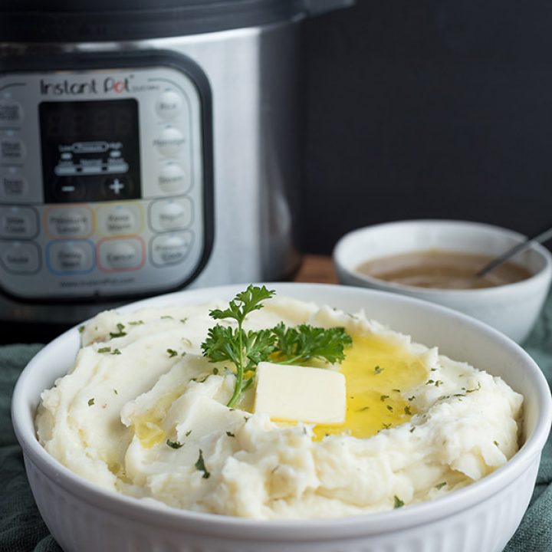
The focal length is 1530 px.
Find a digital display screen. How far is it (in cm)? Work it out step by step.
Location: (90, 150)
Endpoints: (84, 101), (96, 201)
Size in pixels = sqrt((96 - 84)^2 + (201 - 101)^2) = 101 px
True size ≈ 4.8 cm
Depth = focal length * true size / size in pixels = 1530 * 4.8 / 101 = 72.7 cm
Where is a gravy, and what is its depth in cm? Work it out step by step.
Location: (442, 269)
Endpoints: (356, 267), (531, 274)
Size in pixels = sqrt((531 - 356)^2 + (274 - 267)^2) = 175 px
True size ≈ 9.4 cm
Depth = focal length * true size / size in pixels = 1530 * 9.4 / 175 = 82.2 cm
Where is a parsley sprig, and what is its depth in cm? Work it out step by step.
Location: (267, 340)
Endpoints: (207, 336), (348, 344)
Size in pixels = sqrt((348 - 207)^2 + (344 - 336)^2) = 141 px
True size ≈ 5.8 cm
Depth = focal length * true size / size in pixels = 1530 * 5.8 / 141 = 62.9 cm
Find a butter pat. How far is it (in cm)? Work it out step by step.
Location: (300, 393)
Endpoints: (257, 386), (346, 402)
Size in pixels = sqrt((346 - 257)^2 + (402 - 386)^2) = 90 px
True size ≈ 3.5 cm
Depth = focal length * true size / size in pixels = 1530 * 3.5 / 90 = 59.5 cm
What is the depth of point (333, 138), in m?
0.927
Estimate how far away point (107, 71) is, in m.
0.715
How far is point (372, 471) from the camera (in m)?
0.550
